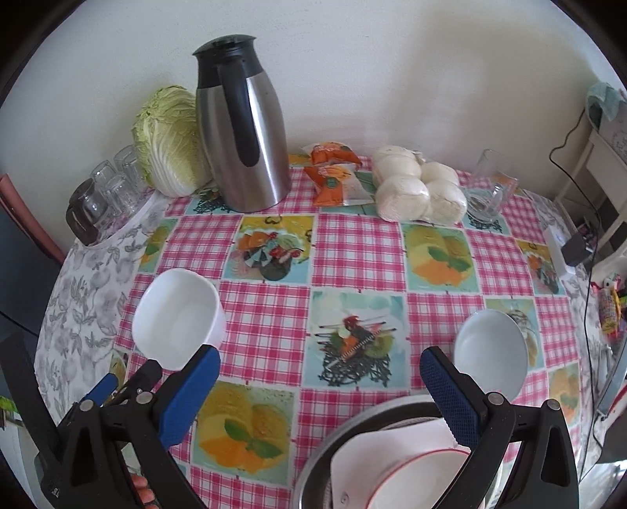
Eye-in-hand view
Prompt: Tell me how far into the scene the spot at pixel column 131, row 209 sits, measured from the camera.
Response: 37.2 centimeters

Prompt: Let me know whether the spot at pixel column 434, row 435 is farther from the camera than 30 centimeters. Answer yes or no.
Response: no

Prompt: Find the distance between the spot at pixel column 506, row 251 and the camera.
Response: 32.5 centimeters

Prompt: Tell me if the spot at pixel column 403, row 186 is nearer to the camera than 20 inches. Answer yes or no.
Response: yes

